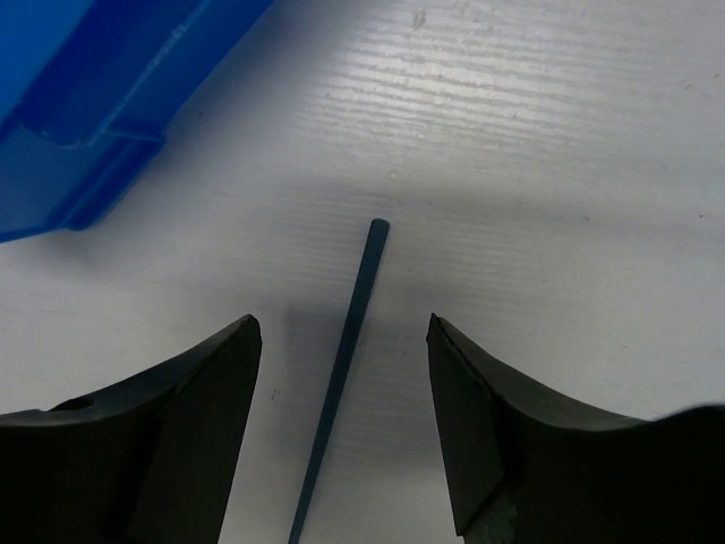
- Give me the depth of point (137, 128). (Unit: mm) Tell me briefly.
- 140 mm from the camera.
- I'd like the distance from the camera to point (66, 289). (Unit: mm) Answer in a sentence.
- It's roughly 183 mm from the lens.
- Judging by depth only, is point (579, 196) nearer to the viewer than point (503, 373)? (Y/N)
- N.
- How much farther off is point (245, 143) than point (43, 31) (mm)? Tell me briefly.
- Roughly 83 mm farther from the camera.
- Find the depth of point (363, 99). (Unit: mm) Tell me briefly.
- 154 mm or so.
